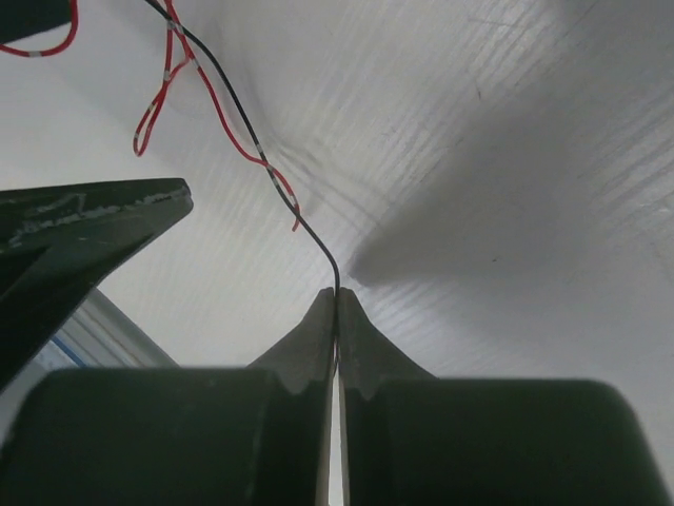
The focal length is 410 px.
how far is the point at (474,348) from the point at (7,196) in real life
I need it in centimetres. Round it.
15 cm
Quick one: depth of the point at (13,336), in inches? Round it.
4 in
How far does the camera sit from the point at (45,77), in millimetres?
188 mm
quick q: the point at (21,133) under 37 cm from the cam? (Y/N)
Y
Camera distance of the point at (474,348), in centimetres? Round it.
16 cm
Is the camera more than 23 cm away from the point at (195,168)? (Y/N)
N
